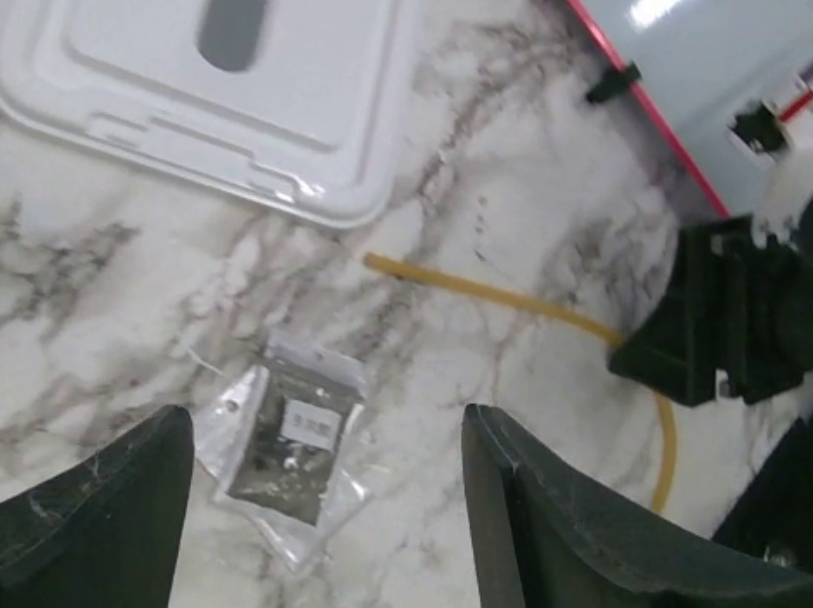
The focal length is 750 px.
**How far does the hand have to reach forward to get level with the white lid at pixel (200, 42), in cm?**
28.4 centimetres

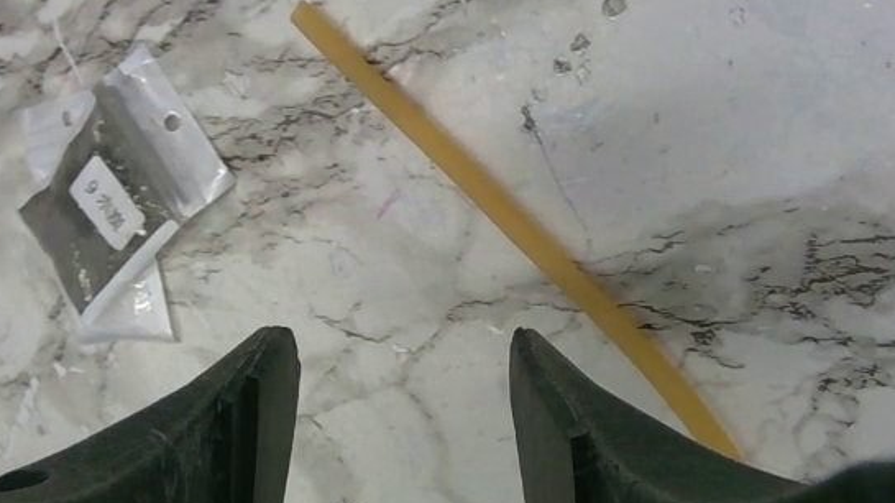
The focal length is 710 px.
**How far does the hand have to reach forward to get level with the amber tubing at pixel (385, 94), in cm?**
8.5 centimetres

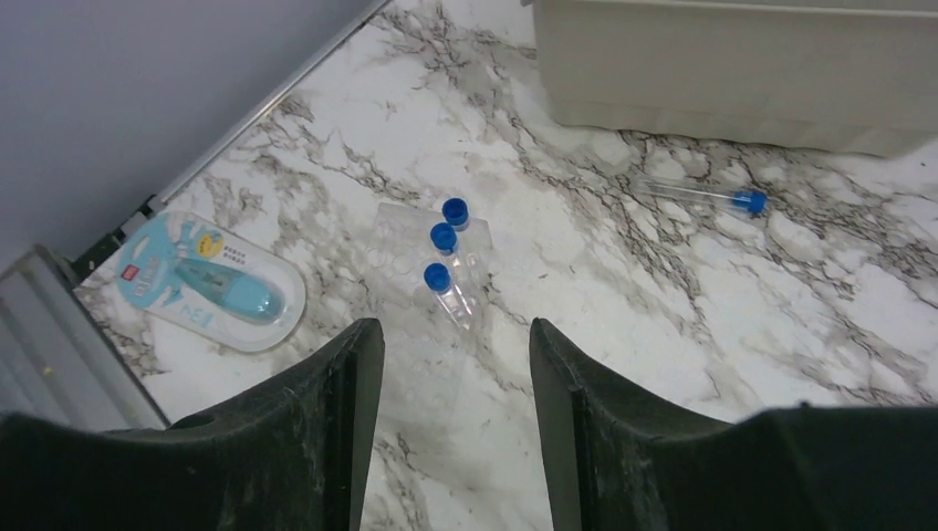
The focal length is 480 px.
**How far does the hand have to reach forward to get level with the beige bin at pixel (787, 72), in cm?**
15.9 centimetres

